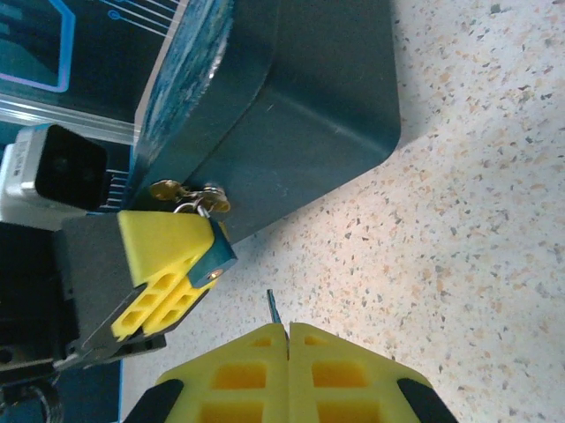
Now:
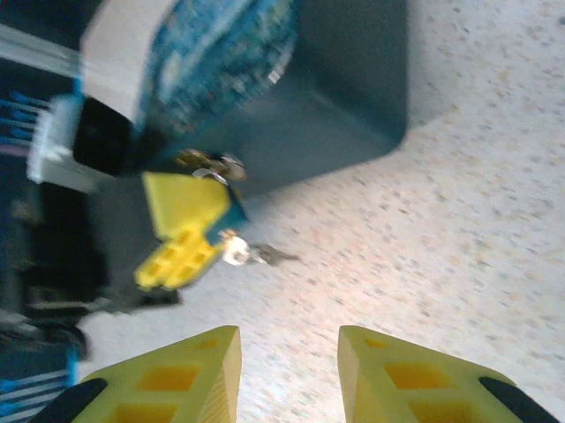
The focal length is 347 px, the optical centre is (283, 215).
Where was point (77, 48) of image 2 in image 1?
[132, 121]
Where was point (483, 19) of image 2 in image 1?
[420, 28]
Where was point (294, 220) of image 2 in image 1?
[276, 258]
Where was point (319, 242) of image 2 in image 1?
[296, 279]
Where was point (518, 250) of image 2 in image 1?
[479, 274]
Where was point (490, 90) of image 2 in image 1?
[434, 97]
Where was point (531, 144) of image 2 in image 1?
[479, 149]
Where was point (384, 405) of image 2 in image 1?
on the gripper
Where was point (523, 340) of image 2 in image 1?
[497, 389]
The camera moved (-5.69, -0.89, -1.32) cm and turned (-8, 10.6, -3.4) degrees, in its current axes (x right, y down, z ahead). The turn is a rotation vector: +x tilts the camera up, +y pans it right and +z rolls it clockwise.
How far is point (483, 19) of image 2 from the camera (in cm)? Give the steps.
In image 1: (420, 28)
Lens distortion: small
Without the rotation = (420, 28) rotated by (8, -10.6, 3.4) degrees = (371, -19)
Disparity in x = 371 - 483 = -112 px
Pixels from centre = 371 - 283 = 88 px
Depth = (focal length · move right - pixels from centre · move ahead) / disparity = (347 · (-5.69) - 88 · (-1.32)) / (-112) = (-1974.43 - (-116.16)) / (-112) = -1858.27 / (-112) = 16.6 cm
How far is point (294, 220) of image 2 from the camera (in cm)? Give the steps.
In image 1: (276, 258)
Lens distortion: small
Without the rotation = (276, 258) rotated by (8, -10.6, 3.4) degrees = (210, 207)
Disparity in x = 210 - 294 = -84 px
Pixels from centre = 210 - 283 = -73 px
Depth = (focal length · move right - pixels from centre · move ahead) / disparity = (347 · (-5.69) - (-73) · (-1.32)) / (-84) = (-1974.43 - 96.36) / (-84) = -2070.79 / (-84) = 24.7 cm
